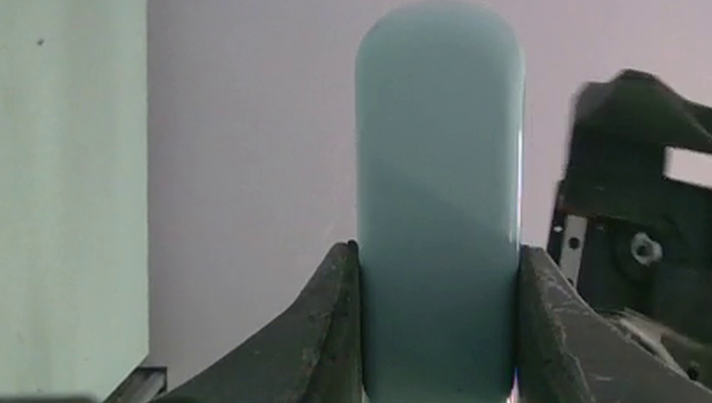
**Answer this for the image: the spot at (243, 118) closer to the camera than the spot at (37, 361)? Write 1 for yes and 0 for no.**
0

**Which is the more distant of the spot at (549, 102) and the spot at (108, 294)? Tell me briefly.**
the spot at (549, 102)

**how much further is the spot at (16, 117) than the spot at (373, 315) from the cam
Give it in millimetres. Tell me briefly.**
285 millimetres more distance.

**The spot at (162, 162) — depth in millimetres? Answer in a sentence.**
That's 755 millimetres.

**Could you work out the distance between the spot at (549, 102) and the spot at (16, 117) in millimetres? Tell me briefly.**
Around 514 millimetres.

